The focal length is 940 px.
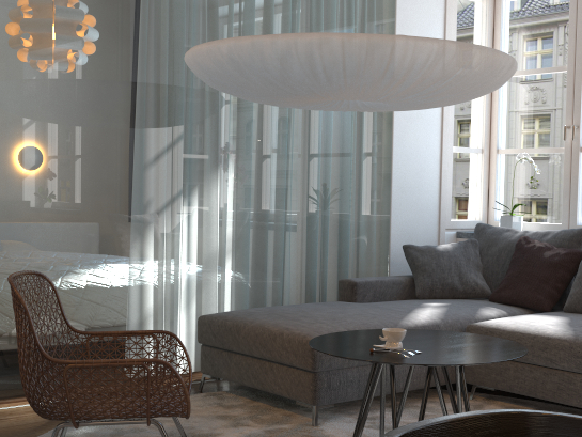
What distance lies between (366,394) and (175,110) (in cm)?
206

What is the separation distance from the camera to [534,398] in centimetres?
488

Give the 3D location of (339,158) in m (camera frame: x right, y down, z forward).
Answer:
(0.29, -0.36, 5.74)

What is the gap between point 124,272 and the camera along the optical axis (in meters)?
4.89

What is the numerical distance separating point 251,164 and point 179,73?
2.15ft

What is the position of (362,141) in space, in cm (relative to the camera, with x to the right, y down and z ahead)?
(45, -48, 585)

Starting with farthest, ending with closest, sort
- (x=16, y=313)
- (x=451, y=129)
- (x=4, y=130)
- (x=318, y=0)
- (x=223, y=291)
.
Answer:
1. (x=451, y=129)
2. (x=318, y=0)
3. (x=223, y=291)
4. (x=4, y=130)
5. (x=16, y=313)

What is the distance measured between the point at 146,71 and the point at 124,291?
1.13 meters

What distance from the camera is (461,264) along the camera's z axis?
562 centimetres

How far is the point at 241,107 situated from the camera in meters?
5.29

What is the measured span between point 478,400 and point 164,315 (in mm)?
1701

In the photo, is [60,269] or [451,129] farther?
[451,129]

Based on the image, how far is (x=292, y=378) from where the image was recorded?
432 centimetres

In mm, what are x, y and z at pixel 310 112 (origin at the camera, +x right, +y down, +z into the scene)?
(116, -622, 5593)

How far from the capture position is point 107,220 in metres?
4.82

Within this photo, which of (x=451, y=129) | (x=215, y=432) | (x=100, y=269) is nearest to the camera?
(x=215, y=432)

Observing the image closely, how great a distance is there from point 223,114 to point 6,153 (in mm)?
1225

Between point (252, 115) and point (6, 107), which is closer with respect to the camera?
point (6, 107)

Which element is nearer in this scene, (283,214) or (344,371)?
(344,371)

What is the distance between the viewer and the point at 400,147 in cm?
606

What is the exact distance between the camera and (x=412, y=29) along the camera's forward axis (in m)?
6.09

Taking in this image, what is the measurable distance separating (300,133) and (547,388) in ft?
6.92

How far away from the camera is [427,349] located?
138 inches
